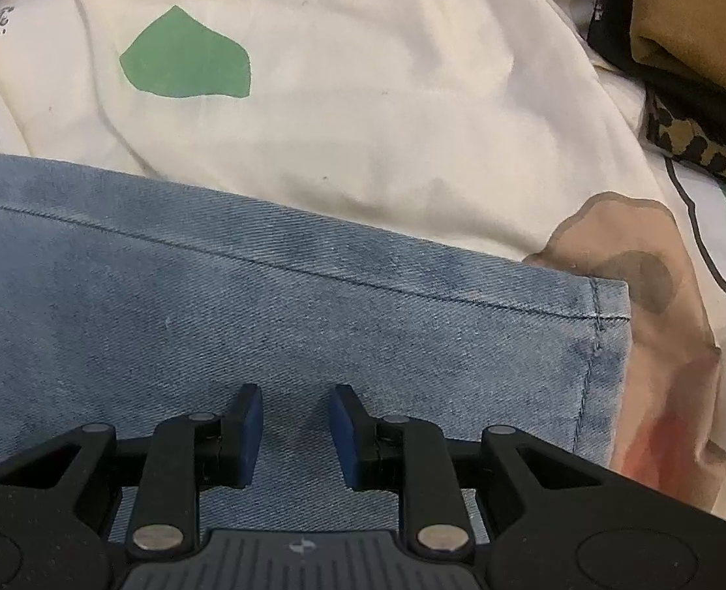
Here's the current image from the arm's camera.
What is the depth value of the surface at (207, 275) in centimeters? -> 16 cm
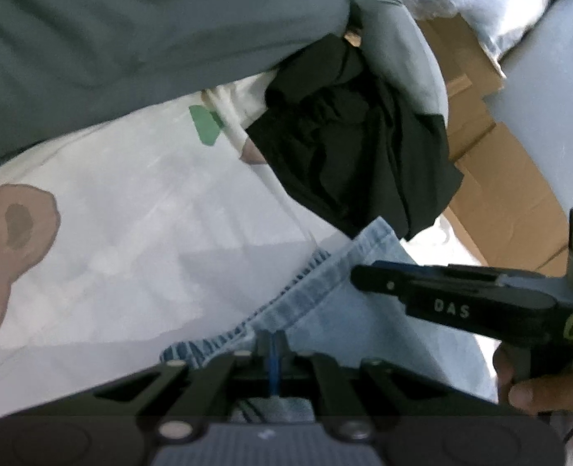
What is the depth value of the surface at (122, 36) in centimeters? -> 18 cm
